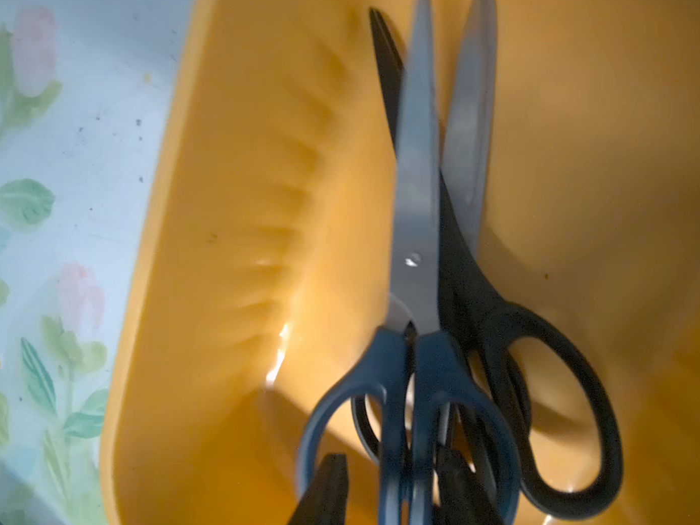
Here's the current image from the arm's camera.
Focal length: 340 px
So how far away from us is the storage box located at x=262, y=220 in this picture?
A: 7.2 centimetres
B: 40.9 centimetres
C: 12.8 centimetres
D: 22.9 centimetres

C

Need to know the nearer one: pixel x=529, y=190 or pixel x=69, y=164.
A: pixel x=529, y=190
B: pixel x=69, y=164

A

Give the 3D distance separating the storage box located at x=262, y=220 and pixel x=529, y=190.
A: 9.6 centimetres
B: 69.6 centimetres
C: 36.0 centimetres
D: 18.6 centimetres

A

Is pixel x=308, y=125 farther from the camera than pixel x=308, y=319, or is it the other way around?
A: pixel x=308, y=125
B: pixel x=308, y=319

B

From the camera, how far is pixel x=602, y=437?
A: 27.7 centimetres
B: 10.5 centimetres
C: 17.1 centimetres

B

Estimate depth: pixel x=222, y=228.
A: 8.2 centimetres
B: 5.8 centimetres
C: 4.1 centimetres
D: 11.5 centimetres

D

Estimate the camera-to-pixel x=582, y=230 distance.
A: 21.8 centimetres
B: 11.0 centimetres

B

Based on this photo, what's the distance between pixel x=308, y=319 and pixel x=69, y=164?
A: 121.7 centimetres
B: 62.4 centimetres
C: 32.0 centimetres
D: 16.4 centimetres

D

